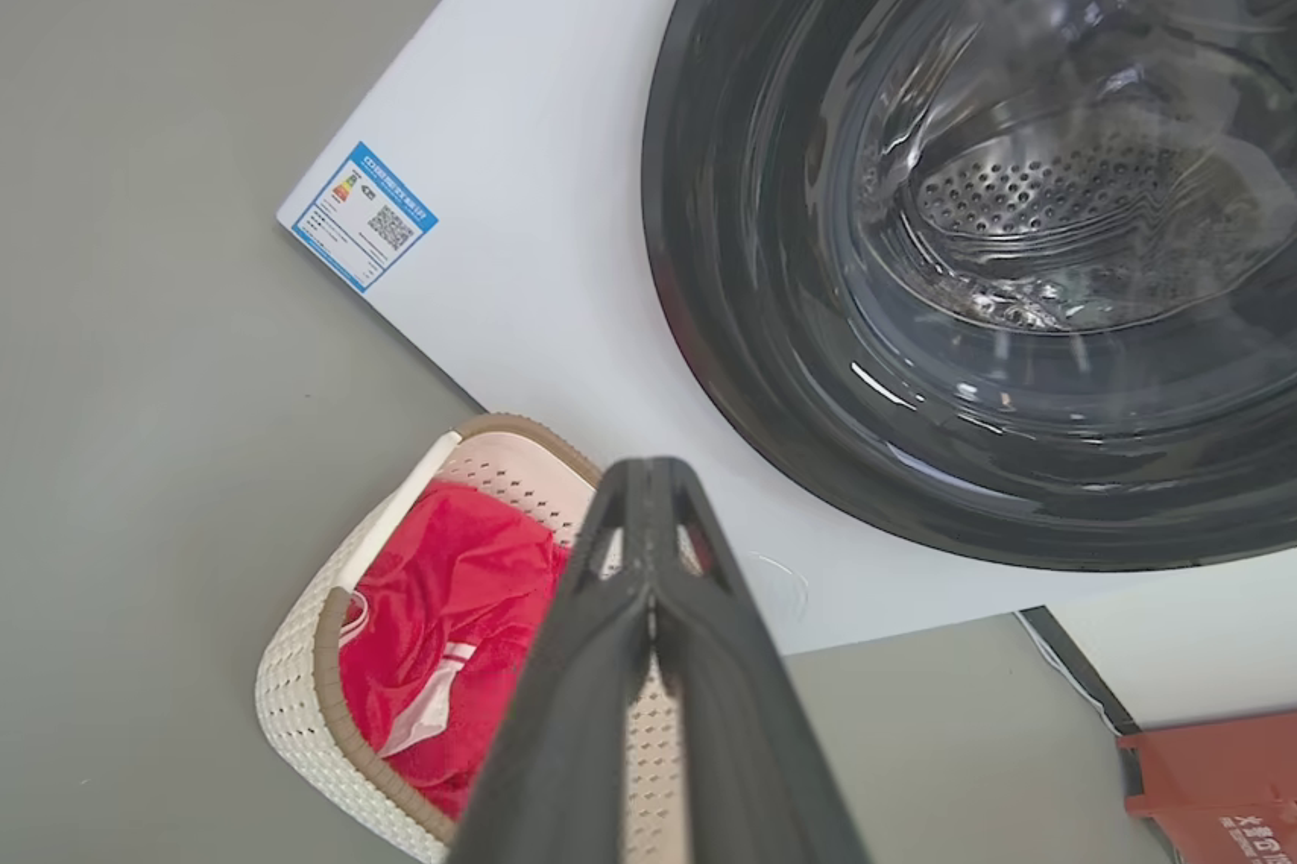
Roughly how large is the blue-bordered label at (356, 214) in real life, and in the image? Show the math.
Actual size ≈ 7.4 cm
Opposite edges: (325, 183), (399, 258)
Apparent size = √((399 − 325)² + (258 − 183)²) = 105 px
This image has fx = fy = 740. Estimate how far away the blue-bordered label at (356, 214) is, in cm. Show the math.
Depth = focal length × actual size / apparent size = 740 × 7.4 / 105 = 52.2 cm
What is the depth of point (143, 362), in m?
0.470
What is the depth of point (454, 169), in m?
0.504
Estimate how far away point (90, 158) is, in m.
0.490
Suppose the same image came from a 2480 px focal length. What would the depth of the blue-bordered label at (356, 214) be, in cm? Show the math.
Depth = focal length × actual size / apparent size = 2480 × 7.4 / 105 = 174.8 cm
